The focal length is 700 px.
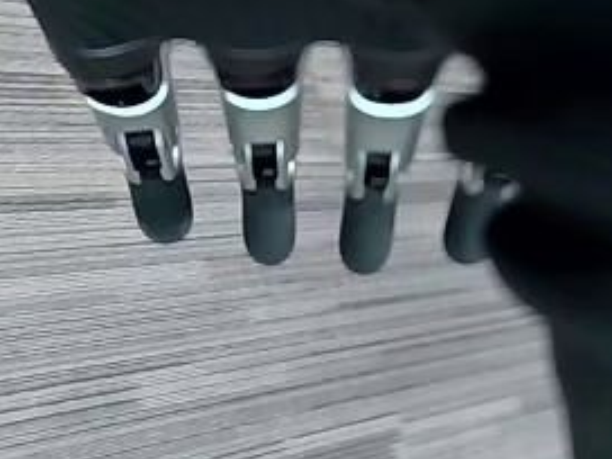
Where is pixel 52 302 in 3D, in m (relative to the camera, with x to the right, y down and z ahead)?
(-0.203, 0.061, 0.584)

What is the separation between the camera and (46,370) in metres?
0.563

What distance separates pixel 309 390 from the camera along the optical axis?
2.121ft

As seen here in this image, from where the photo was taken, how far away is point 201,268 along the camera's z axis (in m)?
0.646

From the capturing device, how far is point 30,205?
1.985ft

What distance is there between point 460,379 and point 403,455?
0.111 metres

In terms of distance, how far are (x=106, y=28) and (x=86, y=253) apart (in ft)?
1.747

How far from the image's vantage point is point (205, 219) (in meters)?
0.666

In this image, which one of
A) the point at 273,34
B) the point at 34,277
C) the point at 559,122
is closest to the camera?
the point at 559,122

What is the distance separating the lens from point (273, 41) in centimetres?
9.6

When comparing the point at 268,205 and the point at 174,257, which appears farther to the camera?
the point at 174,257

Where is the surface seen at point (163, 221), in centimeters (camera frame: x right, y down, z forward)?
(-3.5, -0.1, 18.1)

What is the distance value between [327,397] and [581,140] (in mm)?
617

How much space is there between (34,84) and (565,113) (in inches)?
25.24

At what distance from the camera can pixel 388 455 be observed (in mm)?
655

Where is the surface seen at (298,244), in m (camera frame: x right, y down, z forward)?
(-0.008, 0.016, 0.696)

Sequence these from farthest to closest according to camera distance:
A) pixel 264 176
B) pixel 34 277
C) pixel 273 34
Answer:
pixel 34 277 > pixel 264 176 > pixel 273 34

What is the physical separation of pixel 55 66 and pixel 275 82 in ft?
1.840

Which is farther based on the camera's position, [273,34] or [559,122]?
[273,34]

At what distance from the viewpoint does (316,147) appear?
74.5cm

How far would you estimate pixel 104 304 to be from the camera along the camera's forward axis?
0.599 m

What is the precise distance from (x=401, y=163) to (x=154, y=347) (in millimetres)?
493
